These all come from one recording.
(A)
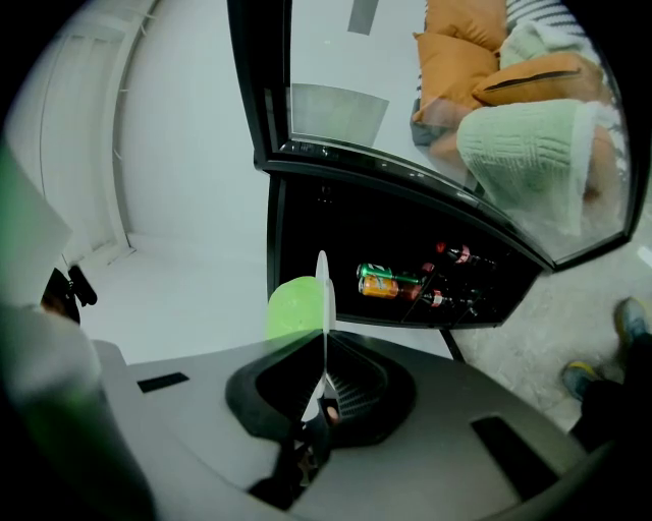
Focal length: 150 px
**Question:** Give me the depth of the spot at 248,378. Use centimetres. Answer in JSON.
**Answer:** {"value_cm": 4.4}

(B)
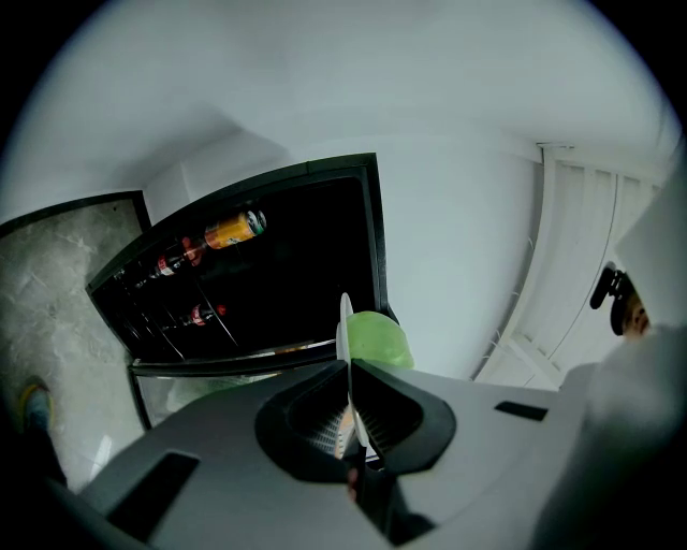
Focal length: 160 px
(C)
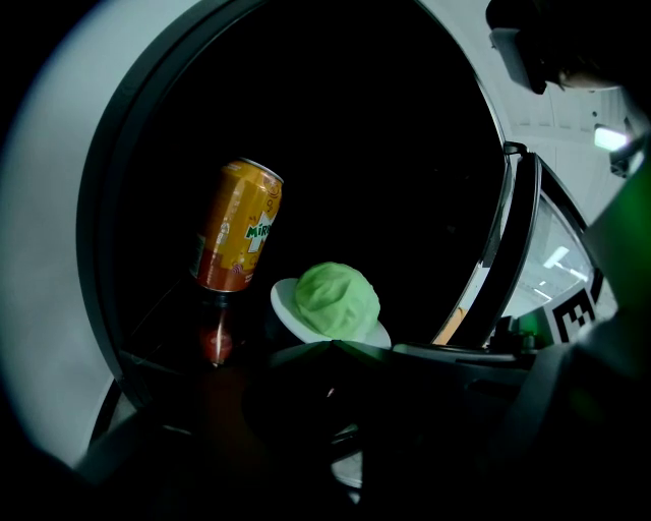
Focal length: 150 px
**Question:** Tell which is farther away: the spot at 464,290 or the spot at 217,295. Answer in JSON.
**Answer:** {"value": "spot at 464,290"}

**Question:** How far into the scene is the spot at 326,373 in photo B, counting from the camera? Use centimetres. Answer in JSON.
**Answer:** {"value_cm": 7.9}

